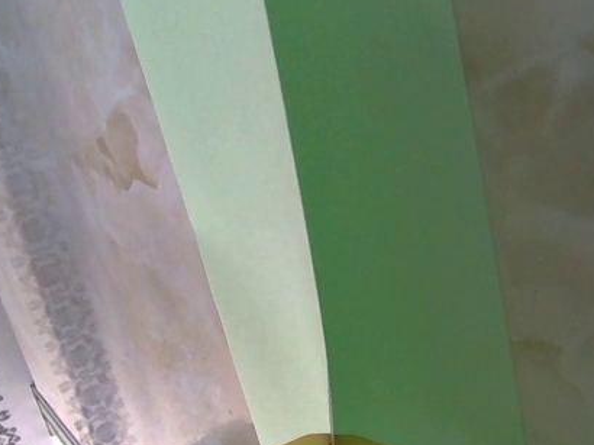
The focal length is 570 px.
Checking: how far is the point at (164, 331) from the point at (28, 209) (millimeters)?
Approximately 183mm.
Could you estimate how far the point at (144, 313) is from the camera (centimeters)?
Approximately 24.1cm.
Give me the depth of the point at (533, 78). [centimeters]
Approximately 7.3cm.
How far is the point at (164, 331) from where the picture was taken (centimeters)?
Approximately 22.8cm.
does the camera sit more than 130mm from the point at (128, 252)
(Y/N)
Y.
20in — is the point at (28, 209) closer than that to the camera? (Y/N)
Y.
